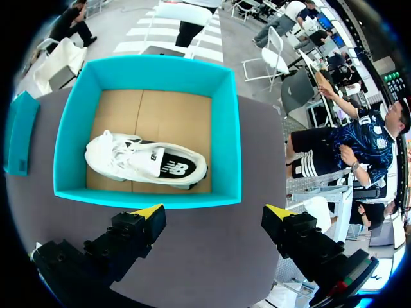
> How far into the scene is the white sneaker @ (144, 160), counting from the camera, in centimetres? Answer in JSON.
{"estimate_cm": 21.9}
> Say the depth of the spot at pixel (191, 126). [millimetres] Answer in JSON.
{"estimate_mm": 361}
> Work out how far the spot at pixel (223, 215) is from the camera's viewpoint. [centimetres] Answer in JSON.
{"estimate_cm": 36.4}
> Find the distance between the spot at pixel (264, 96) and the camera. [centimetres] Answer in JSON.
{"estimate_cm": 163.4}
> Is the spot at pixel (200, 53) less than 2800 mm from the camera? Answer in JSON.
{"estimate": true}
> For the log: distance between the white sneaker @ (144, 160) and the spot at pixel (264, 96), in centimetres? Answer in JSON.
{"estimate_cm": 183.9}
